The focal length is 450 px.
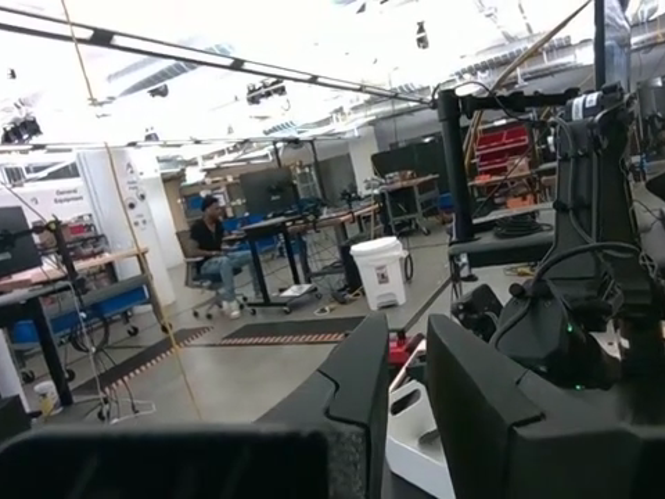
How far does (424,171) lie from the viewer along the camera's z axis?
5.512m

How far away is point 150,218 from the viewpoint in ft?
18.092

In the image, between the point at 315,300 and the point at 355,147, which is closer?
the point at 315,300

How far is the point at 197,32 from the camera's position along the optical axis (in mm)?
3997

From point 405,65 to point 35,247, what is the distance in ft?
13.849

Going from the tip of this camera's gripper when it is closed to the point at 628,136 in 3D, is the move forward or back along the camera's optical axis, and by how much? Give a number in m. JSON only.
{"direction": "forward", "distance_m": 0.361}

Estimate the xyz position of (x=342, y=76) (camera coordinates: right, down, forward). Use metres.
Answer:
(0.135, -2.050, 5.351)

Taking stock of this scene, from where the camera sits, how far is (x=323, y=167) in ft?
18.767

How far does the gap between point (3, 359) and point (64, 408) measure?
1.666ft

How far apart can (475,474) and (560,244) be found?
453mm

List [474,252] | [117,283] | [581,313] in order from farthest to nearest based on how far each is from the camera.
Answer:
[117,283] → [474,252] → [581,313]

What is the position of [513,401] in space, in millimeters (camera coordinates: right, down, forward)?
(26, 22, 62)

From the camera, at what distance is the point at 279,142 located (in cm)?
571.5

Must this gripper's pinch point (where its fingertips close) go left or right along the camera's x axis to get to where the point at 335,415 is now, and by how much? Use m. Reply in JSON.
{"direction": "left", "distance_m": 0.018}

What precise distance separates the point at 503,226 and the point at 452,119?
30.7 cm

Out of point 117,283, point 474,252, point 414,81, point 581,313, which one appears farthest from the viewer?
point 414,81

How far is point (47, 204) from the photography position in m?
4.912

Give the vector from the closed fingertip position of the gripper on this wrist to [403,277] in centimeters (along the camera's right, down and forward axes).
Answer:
(64.4, 24.1, 398.4)

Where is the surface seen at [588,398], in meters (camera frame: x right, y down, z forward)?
(0.359, 0.209, 0.598)

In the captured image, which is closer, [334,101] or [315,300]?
[315,300]

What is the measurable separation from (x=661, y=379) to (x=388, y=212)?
4.618 meters

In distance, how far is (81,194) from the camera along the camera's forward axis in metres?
5.197

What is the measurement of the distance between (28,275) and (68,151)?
2.492 m

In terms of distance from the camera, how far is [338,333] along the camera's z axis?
368.8 centimetres

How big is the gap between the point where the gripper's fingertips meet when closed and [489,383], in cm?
4.1

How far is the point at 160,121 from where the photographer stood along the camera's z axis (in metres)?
5.714

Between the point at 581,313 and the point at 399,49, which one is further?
the point at 399,49
